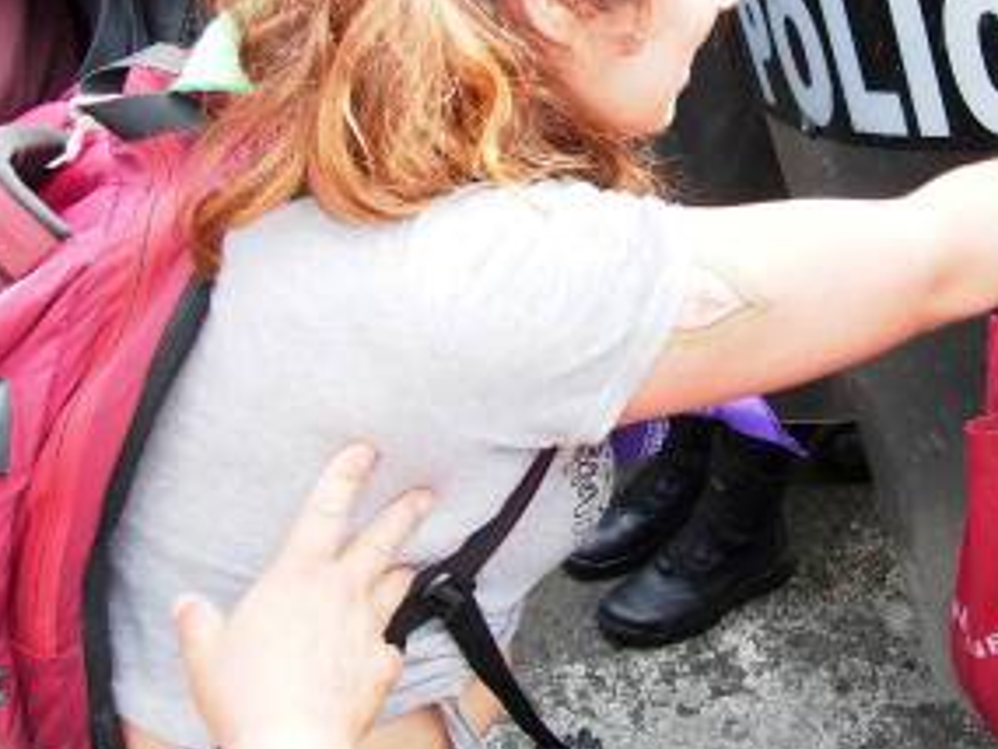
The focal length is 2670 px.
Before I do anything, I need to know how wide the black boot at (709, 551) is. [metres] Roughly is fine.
Around 0.1 m
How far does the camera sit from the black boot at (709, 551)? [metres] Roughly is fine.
Around 2.8 m
